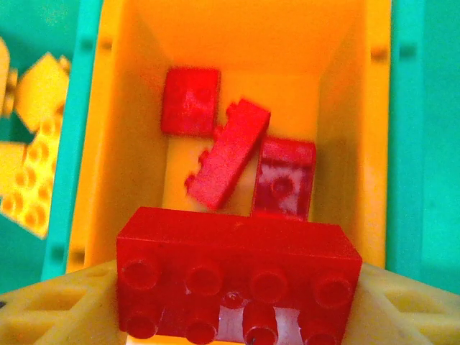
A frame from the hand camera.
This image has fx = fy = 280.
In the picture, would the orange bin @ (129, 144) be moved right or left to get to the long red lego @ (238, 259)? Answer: right
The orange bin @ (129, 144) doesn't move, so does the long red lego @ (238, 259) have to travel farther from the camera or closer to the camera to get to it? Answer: farther
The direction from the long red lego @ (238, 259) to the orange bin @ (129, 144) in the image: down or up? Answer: up
